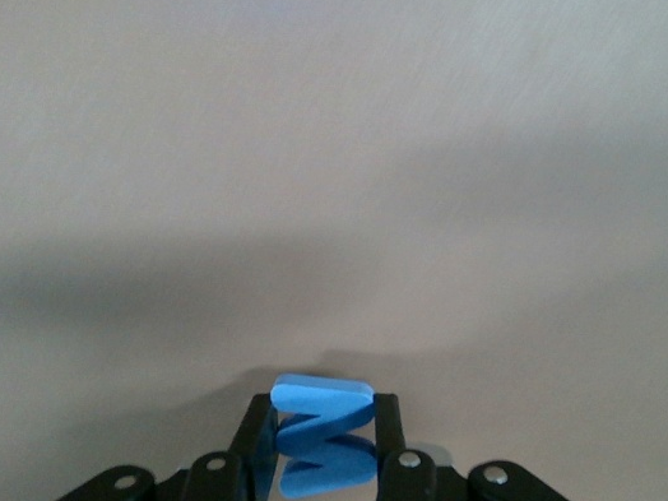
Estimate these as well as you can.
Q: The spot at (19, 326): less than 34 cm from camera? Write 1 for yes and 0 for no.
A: 1
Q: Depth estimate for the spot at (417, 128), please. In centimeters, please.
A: approximately 16.8 cm
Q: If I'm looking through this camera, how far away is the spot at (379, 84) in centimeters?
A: approximately 16.5 cm
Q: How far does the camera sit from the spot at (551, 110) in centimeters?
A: approximately 16.6 cm
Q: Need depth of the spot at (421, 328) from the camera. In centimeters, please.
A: approximately 17.9 cm
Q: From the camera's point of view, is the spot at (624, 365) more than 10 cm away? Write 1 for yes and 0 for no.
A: 1
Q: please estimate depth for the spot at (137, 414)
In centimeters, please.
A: approximately 18.5 cm
